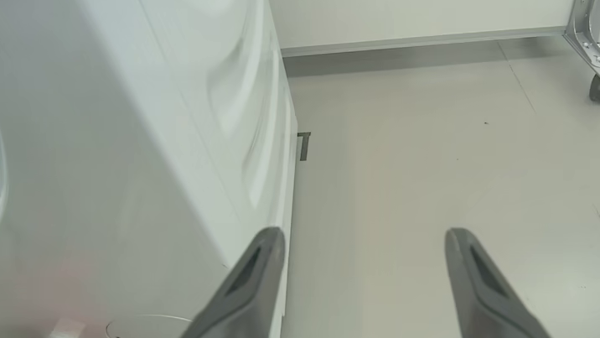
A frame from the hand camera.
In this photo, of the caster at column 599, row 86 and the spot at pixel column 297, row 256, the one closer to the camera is the spot at pixel column 297, row 256.
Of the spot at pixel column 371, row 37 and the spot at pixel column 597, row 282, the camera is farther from the spot at pixel column 371, row 37.
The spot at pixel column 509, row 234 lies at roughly 0.593 meters from the camera.
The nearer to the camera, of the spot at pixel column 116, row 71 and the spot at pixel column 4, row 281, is the spot at pixel column 116, row 71.
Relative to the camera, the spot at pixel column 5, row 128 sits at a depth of 0.261 meters.
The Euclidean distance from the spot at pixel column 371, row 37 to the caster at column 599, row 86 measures 0.472 meters.
